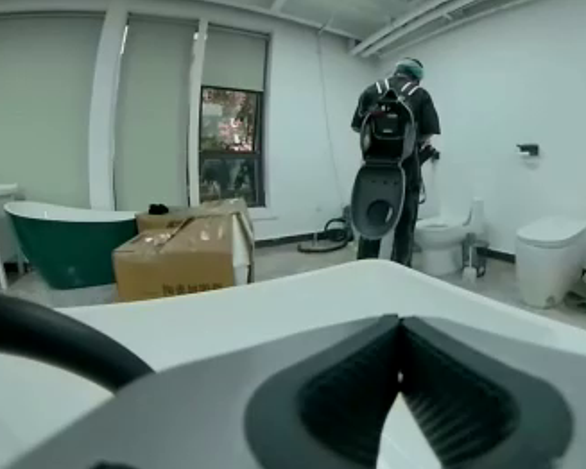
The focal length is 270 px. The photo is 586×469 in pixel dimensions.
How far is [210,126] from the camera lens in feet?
9.84

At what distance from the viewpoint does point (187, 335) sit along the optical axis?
0.74m

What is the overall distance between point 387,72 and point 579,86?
246.9 centimetres

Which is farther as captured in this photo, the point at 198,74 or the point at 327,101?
the point at 327,101

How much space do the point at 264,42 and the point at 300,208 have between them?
208.3 centimetres

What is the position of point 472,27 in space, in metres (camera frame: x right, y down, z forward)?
(1.616, -2.055, 1.750)

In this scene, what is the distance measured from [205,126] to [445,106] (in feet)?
8.68

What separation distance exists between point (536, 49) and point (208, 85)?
3.33m

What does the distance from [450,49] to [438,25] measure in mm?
336

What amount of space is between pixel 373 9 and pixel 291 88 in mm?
1396

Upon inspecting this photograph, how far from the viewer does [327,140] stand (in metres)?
3.29

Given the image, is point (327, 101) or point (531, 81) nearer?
point (531, 81)

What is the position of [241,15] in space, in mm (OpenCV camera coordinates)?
(-795, -2409, 2634)

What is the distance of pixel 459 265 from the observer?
201.1 centimetres

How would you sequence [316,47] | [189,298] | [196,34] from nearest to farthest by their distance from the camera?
[189,298] → [196,34] → [316,47]

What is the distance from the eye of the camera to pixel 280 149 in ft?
10.34

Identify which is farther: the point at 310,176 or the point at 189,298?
the point at 310,176

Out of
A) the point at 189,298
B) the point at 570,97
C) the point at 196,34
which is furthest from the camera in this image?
the point at 196,34

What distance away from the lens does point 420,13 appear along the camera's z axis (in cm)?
185.4

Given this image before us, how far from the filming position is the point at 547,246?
1120mm

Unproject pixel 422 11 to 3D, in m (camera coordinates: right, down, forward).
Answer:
(1.063, -2.133, 1.821)

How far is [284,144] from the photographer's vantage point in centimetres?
315.5

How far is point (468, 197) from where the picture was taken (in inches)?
88.76
